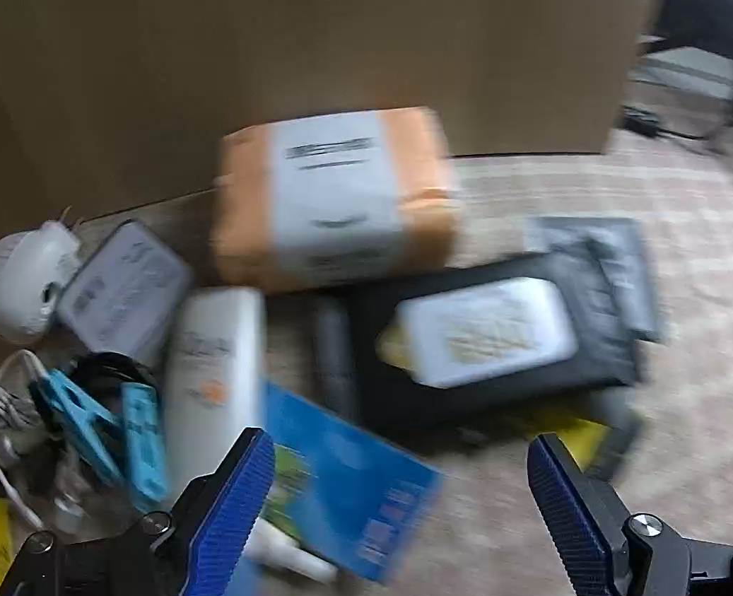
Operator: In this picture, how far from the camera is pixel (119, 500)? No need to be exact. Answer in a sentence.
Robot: I'd say 18 centimetres.
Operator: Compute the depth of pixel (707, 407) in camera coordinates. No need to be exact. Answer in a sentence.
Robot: It's roughly 20 centimetres from the lens.
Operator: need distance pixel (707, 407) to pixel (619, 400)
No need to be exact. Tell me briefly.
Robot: Best guess: 7 centimetres.
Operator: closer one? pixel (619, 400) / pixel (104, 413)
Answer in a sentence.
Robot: Pixel (104, 413) is closest.
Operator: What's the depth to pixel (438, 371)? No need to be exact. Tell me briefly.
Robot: Looks like 19 centimetres.
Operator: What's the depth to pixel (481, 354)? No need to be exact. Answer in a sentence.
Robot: The camera is 19 centimetres from pixel (481, 354).
